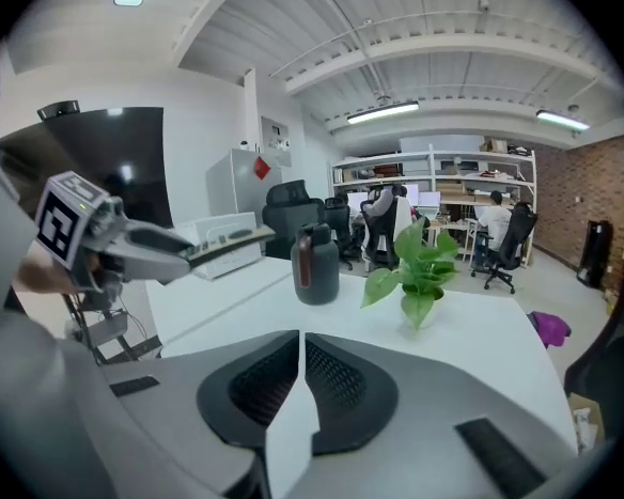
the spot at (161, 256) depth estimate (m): 0.132
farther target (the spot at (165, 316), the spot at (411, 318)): spot at (165, 316)
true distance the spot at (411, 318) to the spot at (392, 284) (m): 0.083
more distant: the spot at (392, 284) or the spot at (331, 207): spot at (331, 207)
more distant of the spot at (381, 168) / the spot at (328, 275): spot at (381, 168)
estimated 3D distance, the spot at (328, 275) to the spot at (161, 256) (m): 0.351
